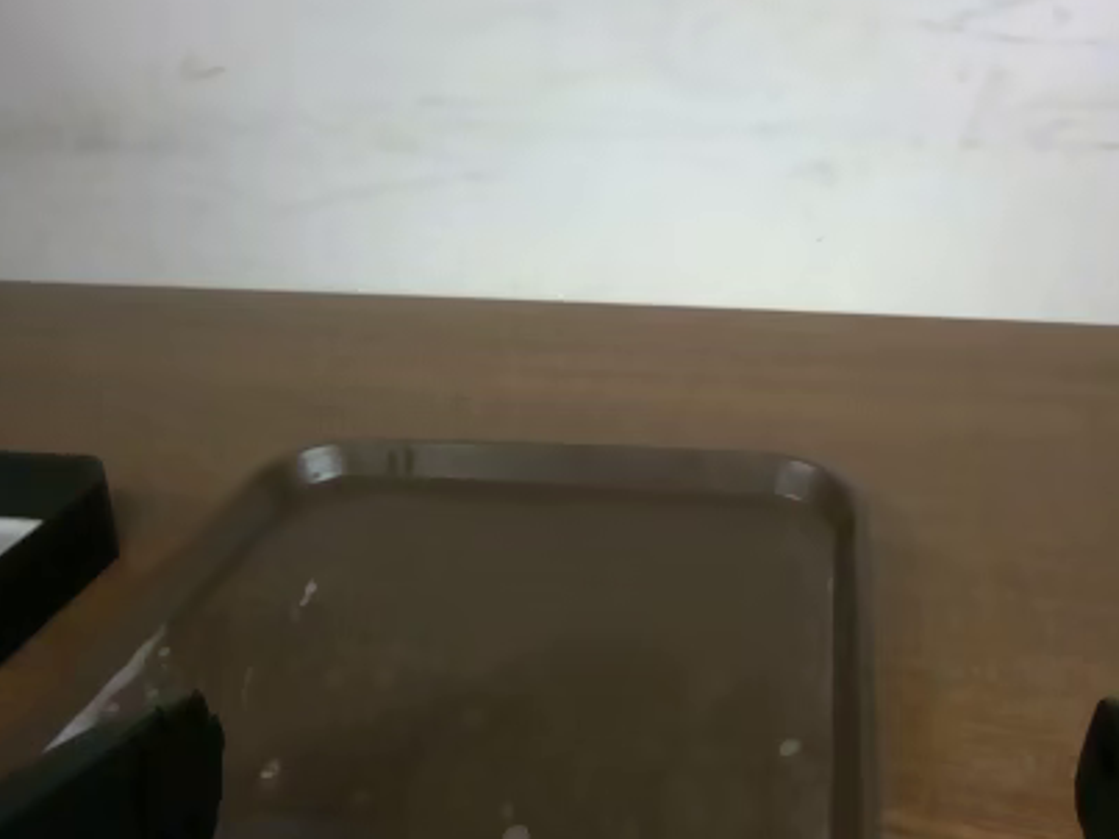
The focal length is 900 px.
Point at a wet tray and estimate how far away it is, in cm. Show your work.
Location: (520, 645)
Edge pixels: (121, 673), (865, 678)
Span in pixels = √((865 - 121)² + (678 - 673)²) = 744 px
Actual span ≈ 28.8 cm
Distance from the camera = focal length · actual span / span in pixels = 900 · 28.8 / 744 = 34.8 cm
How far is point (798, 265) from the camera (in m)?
0.623
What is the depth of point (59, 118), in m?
0.715
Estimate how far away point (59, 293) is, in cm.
76.9
